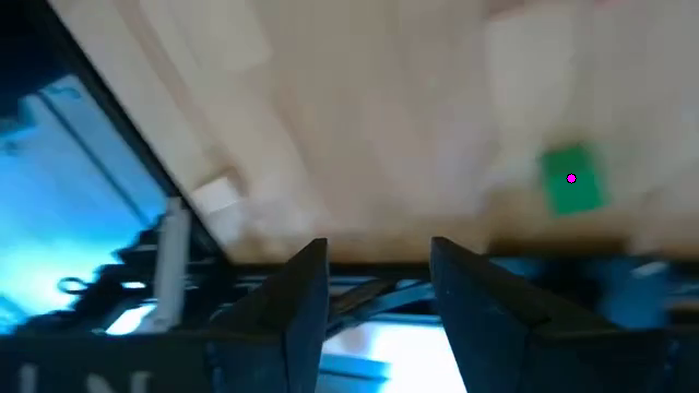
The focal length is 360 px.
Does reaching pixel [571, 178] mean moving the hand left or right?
right
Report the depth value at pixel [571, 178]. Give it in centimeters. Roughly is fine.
approx. 22 cm
